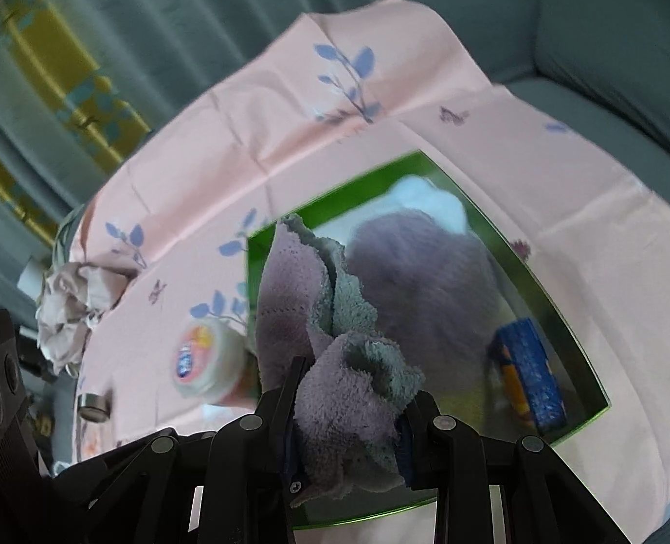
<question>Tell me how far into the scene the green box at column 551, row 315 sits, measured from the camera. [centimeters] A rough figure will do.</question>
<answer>The depth is 15 centimeters.</answer>
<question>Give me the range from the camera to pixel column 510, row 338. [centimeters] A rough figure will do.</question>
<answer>Depth: 15 centimeters.</answer>
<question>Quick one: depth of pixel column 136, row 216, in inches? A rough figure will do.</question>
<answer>22 inches from the camera.</answer>
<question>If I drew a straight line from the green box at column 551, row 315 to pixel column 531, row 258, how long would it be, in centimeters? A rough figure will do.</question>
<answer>~11 centimeters</answer>
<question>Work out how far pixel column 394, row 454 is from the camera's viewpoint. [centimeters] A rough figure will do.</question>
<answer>About 8 centimeters from the camera.</answer>
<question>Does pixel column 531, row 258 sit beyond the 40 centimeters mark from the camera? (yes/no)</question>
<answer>No</answer>
